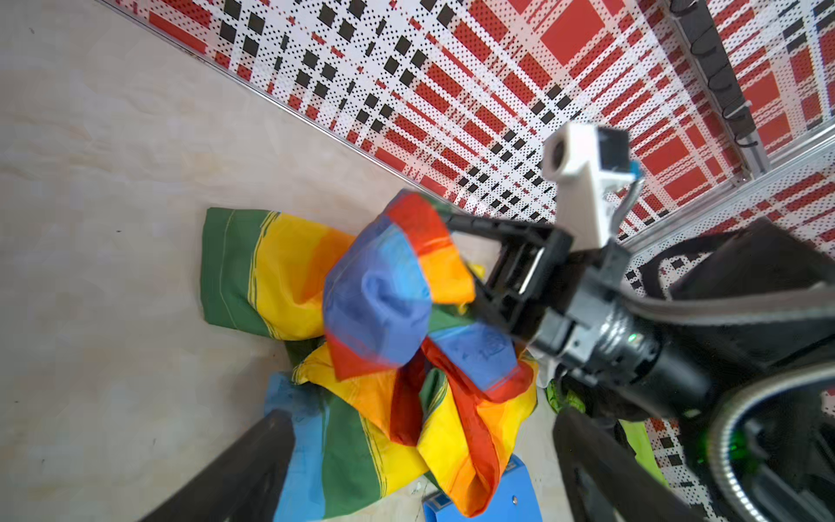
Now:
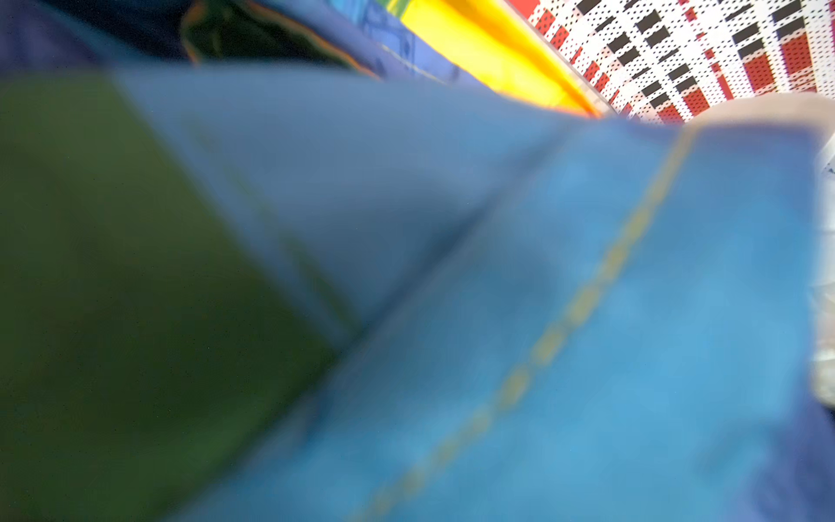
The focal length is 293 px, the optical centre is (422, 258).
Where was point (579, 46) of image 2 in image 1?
[475, 205]
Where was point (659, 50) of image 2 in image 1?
[518, 204]
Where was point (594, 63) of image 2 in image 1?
[486, 212]
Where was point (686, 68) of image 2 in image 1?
[538, 212]
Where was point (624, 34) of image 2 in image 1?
[497, 199]
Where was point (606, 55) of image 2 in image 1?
[491, 208]
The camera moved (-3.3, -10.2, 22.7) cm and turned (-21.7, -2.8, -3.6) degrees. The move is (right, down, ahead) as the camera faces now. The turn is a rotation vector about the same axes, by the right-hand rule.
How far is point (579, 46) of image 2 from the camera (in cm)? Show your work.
In image 1: (475, 205)
Lens distortion: small, but non-square pixels can throw off triangulation
Depth by eye: about 39.6 cm
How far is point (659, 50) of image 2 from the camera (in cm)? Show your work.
In image 1: (518, 204)
Lens distortion: small, but non-square pixels can throw off triangulation
Depth by eye: about 39.6 cm
